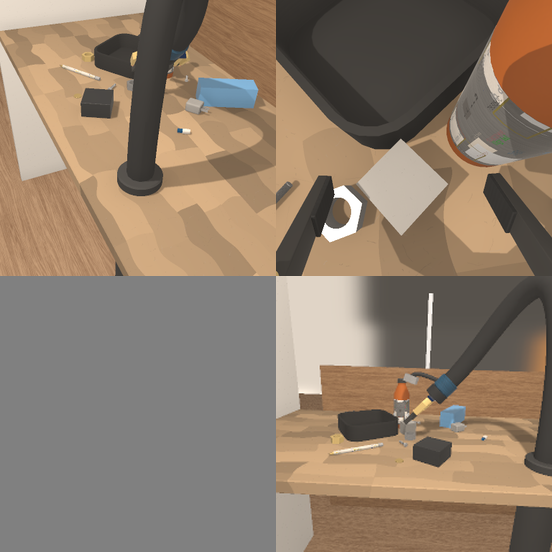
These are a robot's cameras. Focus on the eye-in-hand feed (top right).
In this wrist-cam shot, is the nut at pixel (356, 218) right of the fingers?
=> No.
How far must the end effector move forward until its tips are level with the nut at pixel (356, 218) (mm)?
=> 6 mm.
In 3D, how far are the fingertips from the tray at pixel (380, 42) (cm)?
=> 14.0 cm.
